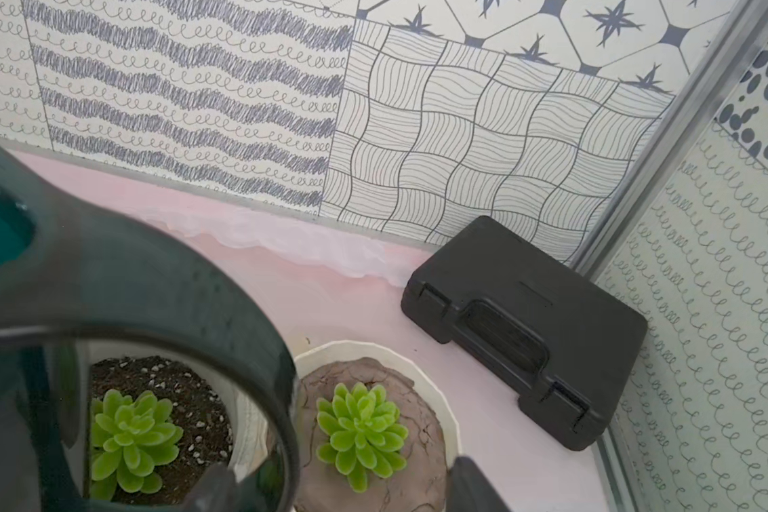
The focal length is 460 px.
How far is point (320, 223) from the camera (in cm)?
68.2
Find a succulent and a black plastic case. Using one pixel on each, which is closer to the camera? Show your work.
Succulent: pixel (357, 420), depth ≈ 30.4 cm
Black plastic case: pixel (493, 296), depth ≈ 52.1 cm
Comparison: 30.4 < 52.1
Closer to the camera: succulent
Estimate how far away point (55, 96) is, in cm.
63.5
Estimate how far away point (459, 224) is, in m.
0.672
